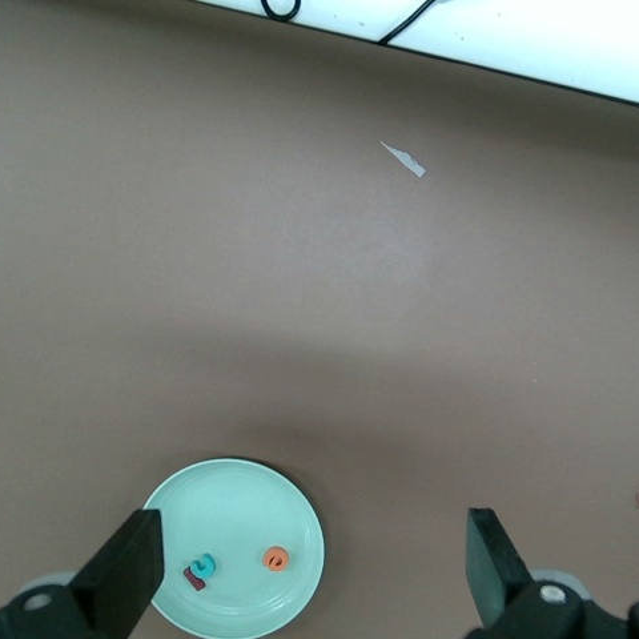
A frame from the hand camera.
* **the paper scrap @ (405,159) sideways distance from gripper:** 68mm right
* **the paper scrap @ (405,159) vertical displacement from TCP boresight, wrist camera:** 200mm up
* **the paper scrap @ (405,159) forward offset from the fingertips along the tool axis:** 384mm
